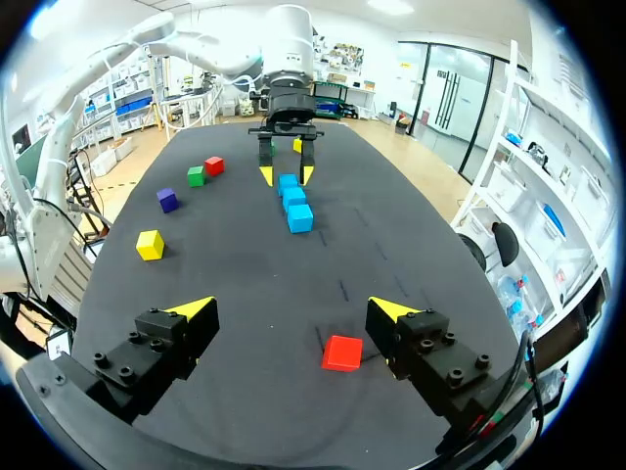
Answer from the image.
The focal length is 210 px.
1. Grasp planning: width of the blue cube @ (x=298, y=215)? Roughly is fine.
About 36 mm
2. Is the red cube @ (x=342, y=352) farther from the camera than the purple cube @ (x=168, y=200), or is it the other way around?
The purple cube
